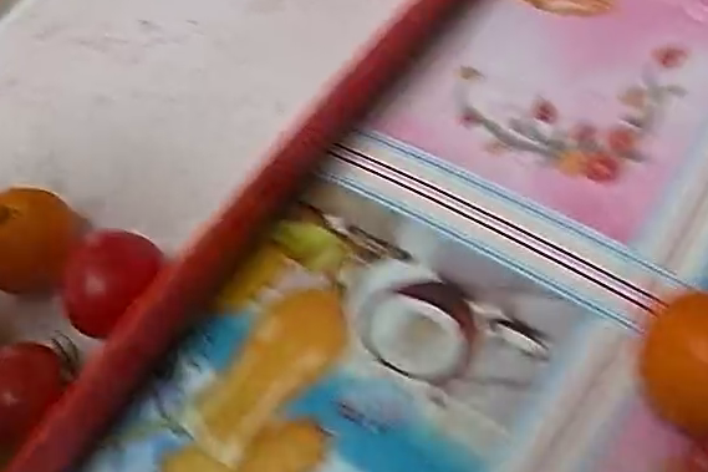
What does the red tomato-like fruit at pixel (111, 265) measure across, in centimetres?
~3.1 centimetres
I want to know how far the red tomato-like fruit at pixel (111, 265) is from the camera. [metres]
~0.206 metres
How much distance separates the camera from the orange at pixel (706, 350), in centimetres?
~15.4 centimetres
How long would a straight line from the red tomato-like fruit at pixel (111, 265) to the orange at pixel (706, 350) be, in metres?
~0.154 metres
